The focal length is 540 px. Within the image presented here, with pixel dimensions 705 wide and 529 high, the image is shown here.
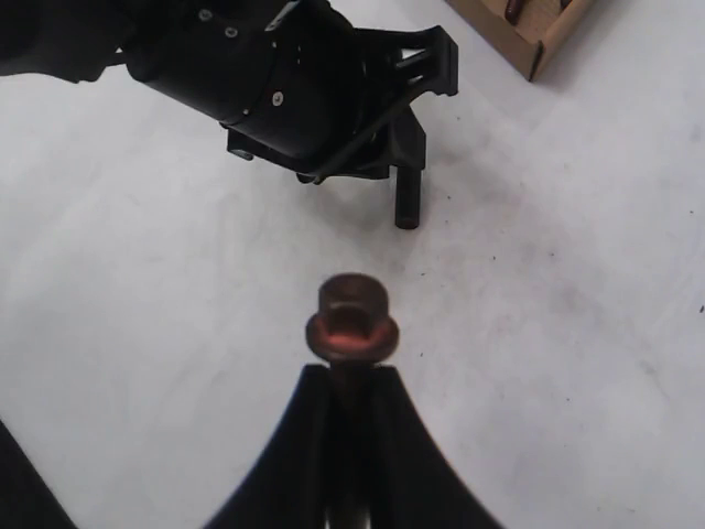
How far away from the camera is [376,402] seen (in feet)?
0.340

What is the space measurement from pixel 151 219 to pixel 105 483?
168 millimetres

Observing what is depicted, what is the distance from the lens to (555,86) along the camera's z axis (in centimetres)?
33.1

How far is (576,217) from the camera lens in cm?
31.5

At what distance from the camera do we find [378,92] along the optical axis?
0.768 feet

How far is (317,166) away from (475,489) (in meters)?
0.193

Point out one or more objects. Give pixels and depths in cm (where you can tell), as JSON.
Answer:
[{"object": "copper-coloured bolt", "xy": [353, 320]}, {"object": "sleeve", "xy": [408, 198], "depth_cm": 32.4}]

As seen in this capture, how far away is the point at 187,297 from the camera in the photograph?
0.353m

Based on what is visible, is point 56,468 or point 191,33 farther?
point 56,468

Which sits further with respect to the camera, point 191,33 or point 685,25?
point 685,25

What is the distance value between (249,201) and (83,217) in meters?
0.125

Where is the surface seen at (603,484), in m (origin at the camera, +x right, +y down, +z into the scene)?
(0.130, 0.126, 0.291)

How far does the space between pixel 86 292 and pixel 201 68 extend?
236mm

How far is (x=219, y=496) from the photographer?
330 mm

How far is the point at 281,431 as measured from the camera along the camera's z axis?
0.095 meters

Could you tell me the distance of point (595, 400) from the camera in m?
0.295

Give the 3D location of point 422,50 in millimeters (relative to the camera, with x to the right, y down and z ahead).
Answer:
(27, -76, 220)
